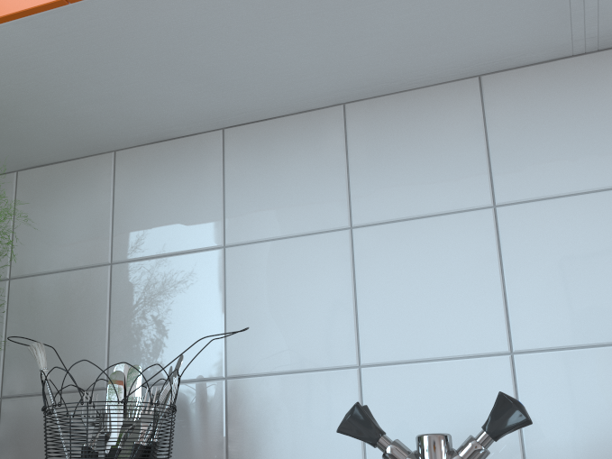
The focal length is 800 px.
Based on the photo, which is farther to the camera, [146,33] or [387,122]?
[387,122]

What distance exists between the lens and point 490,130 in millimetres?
1051

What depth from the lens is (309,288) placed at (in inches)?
42.0

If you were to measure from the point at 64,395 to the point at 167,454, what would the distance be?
0.75ft

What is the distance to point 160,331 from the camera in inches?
44.2

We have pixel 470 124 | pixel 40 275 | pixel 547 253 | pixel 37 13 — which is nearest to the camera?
pixel 37 13

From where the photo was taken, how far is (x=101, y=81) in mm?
1046

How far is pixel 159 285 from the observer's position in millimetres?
1145

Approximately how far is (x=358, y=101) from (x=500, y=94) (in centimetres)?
19

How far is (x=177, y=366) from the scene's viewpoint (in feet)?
3.34

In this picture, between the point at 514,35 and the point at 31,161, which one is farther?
the point at 31,161

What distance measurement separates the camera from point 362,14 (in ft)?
3.07

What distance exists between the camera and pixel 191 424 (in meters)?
1.06

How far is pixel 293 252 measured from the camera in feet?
3.58

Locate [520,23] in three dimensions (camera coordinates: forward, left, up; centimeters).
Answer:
(97, -25, 24)

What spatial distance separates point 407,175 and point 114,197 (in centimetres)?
46

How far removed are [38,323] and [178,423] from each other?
0.29m

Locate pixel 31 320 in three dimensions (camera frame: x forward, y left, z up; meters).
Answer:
(1.20, 0.42, -0.14)

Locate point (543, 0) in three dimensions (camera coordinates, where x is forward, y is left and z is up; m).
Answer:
(0.93, -0.27, 0.26)

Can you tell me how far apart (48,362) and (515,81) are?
77 centimetres

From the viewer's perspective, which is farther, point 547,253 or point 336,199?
point 336,199

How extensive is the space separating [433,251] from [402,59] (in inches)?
9.7

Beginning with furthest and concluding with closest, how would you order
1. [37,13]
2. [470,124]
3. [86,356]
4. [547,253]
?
[86,356]
[470,124]
[547,253]
[37,13]
